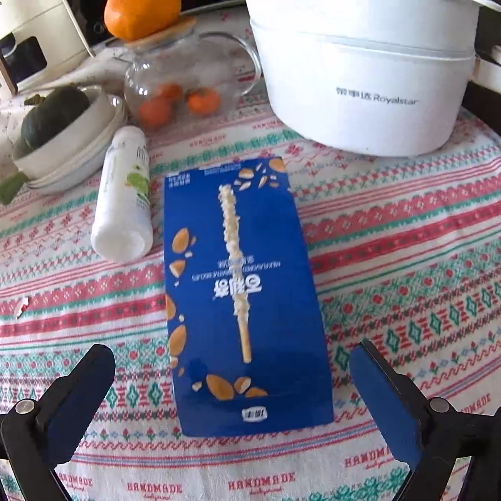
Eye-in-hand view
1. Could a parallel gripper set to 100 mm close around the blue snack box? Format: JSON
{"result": true}
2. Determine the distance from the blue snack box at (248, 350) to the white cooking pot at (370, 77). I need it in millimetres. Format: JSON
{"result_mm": 192}
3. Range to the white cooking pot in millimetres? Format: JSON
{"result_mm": 139}
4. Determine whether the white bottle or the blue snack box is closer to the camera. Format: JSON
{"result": "blue snack box"}
